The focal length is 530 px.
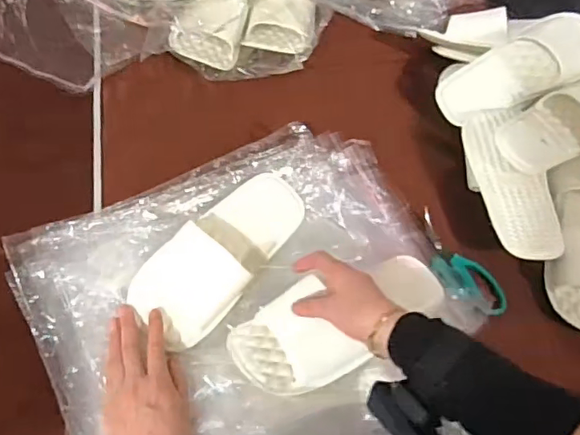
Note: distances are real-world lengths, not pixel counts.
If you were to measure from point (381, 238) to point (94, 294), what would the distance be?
1.087 ft

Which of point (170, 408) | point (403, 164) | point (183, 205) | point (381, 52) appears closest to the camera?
point (170, 408)

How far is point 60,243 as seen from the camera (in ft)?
1.832

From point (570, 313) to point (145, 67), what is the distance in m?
0.657

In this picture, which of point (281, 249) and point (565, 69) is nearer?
point (281, 249)

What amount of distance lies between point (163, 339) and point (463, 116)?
19.86 inches

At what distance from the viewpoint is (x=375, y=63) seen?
0.870 metres

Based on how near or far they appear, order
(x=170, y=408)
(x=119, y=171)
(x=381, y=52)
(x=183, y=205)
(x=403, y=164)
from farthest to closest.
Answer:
1. (x=381, y=52)
2. (x=403, y=164)
3. (x=119, y=171)
4. (x=183, y=205)
5. (x=170, y=408)

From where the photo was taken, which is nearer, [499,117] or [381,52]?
[499,117]

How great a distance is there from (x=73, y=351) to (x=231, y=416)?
0.173m

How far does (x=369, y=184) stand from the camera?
0.667m

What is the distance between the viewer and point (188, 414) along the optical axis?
1.664 ft

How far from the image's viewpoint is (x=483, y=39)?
31.81 inches

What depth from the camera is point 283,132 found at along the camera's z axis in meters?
0.701

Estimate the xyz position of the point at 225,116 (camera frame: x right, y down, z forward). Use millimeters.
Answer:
(-96, -148, 777)

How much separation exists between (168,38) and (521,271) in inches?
23.61

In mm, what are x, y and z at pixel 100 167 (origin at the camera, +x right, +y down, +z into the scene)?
(-252, -67, 693)

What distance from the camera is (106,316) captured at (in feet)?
1.809

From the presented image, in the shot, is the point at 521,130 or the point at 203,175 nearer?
the point at 203,175

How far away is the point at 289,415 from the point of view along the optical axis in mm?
506

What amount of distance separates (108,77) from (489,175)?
553 mm

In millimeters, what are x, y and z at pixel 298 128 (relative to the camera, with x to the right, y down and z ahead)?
(10, -119, 711)

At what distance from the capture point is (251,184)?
642 millimetres
